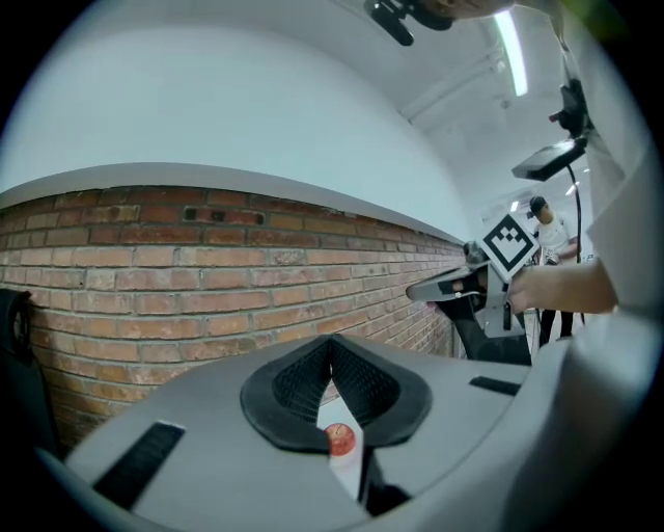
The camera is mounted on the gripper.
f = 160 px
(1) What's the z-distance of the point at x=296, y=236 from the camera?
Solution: roughly 488 mm
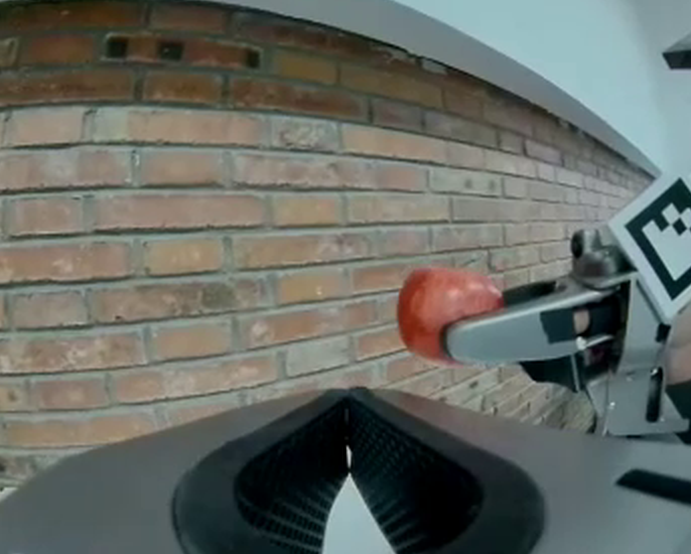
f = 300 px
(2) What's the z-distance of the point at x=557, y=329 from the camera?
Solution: roughly 147 mm
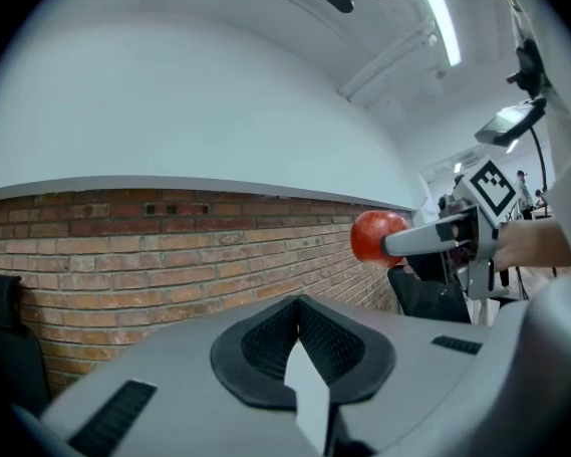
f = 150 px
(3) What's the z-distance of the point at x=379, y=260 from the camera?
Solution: roughly 160 mm
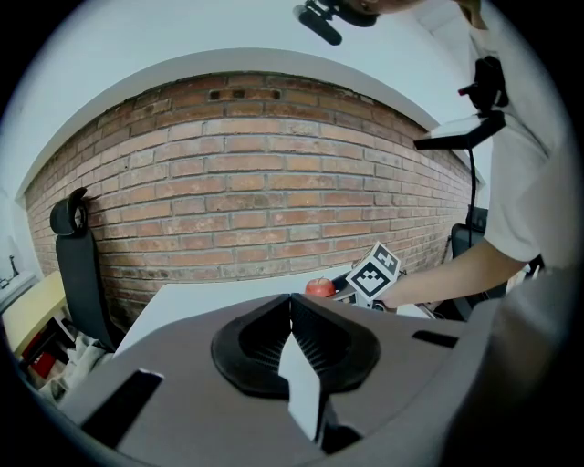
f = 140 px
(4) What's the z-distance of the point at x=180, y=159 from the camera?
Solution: roughly 321 mm
